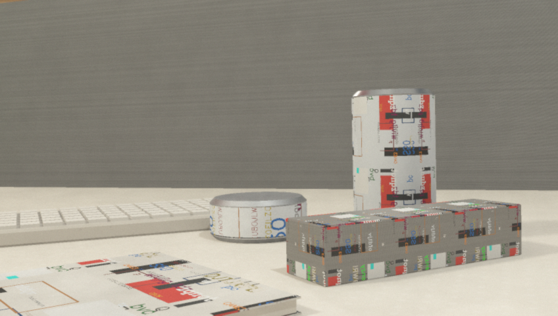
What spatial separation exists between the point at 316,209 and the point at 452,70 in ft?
1.029

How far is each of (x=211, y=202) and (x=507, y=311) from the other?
29.7cm

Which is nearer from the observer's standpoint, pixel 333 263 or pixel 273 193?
pixel 333 263

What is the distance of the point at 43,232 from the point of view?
570 millimetres

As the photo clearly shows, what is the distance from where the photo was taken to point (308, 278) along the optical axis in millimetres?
410

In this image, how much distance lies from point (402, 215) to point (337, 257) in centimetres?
5.8

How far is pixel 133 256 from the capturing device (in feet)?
1.503

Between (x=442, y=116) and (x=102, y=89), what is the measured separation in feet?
1.820

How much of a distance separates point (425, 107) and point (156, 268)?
0.783ft

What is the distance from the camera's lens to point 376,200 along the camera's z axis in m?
0.515

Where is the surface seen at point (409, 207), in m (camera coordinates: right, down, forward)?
(0.092, 0.035, 0.471)

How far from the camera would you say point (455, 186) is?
0.932 metres

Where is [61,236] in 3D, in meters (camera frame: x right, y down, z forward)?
(-0.188, 0.067, 0.576)

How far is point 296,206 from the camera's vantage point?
0.557 metres

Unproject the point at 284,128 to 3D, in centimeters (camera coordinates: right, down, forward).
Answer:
(0.8, -4.4, 100.9)

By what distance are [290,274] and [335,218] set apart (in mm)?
47

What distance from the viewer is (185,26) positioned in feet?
3.455

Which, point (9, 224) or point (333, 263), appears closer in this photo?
point (333, 263)

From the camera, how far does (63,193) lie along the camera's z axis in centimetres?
102.6

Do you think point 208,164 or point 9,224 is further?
point 208,164

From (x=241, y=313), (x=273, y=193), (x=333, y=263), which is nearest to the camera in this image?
(x=241, y=313)

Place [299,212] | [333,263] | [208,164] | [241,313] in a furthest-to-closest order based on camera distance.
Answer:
[208,164] > [299,212] > [333,263] > [241,313]

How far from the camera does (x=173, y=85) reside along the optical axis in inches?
41.95
